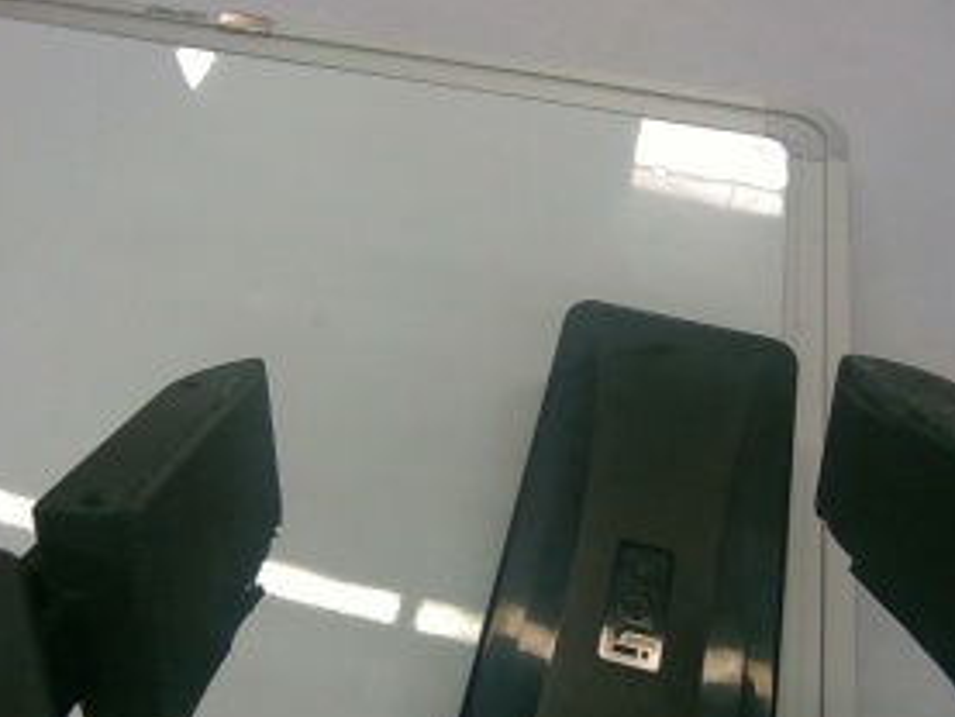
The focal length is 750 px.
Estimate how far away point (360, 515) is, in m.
0.170
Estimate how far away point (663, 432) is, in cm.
14.7
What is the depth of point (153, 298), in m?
0.201
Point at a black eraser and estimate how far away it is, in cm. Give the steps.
Pixel: (646, 549)
Endpoints: (504, 560), (786, 582)
Apparent span = √((786 − 504)² + (582 − 560)²) = 283 px
True span ≈ 5.0 cm
Distance = focal length × true span ÷ apparent span = 750 × 5.0 ÷ 283 = 13.3 cm
